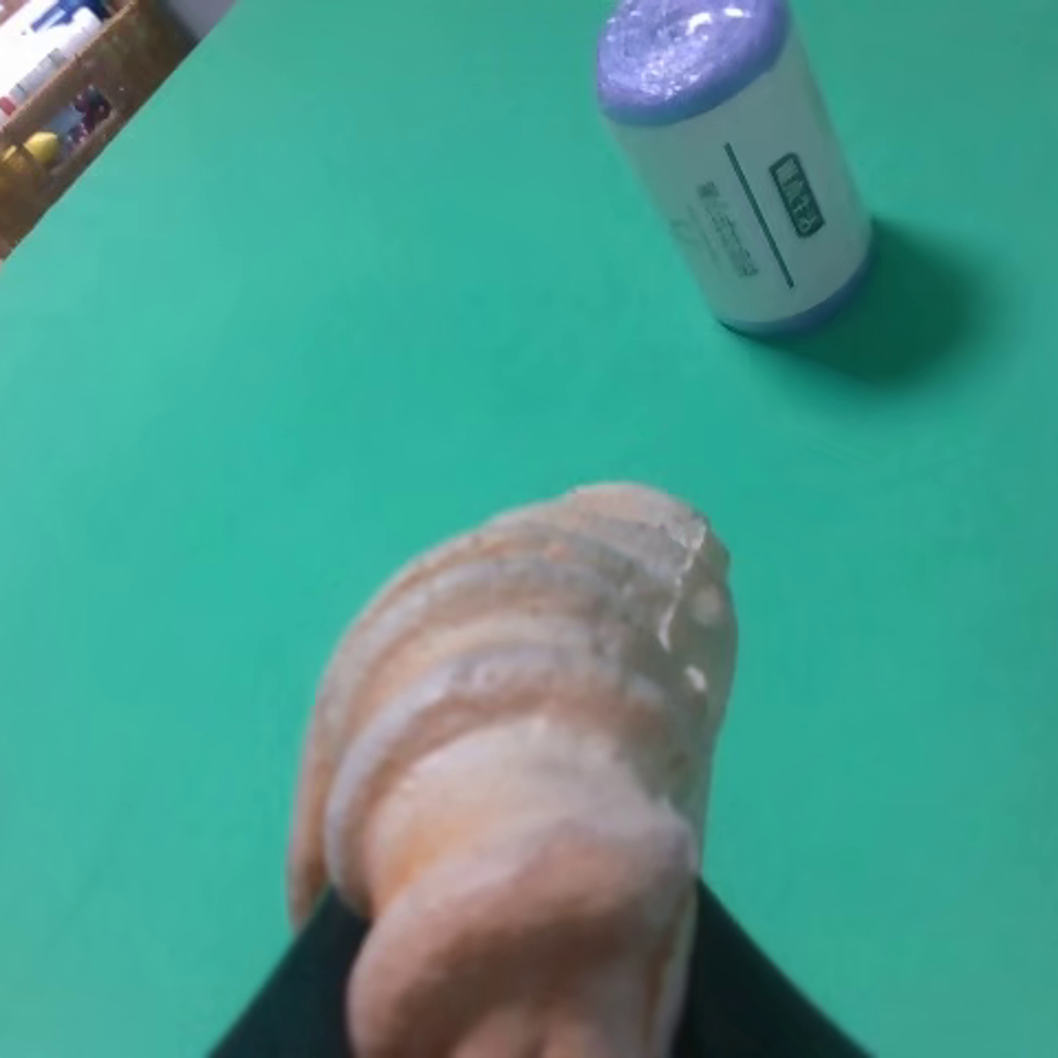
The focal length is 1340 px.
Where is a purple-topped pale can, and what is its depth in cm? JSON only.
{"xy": [743, 166], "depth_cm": 43.4}
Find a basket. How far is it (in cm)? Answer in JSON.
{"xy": [18, 89], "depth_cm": 138.4}
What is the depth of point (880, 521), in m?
0.445
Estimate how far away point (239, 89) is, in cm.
75.8
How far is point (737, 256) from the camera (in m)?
0.465
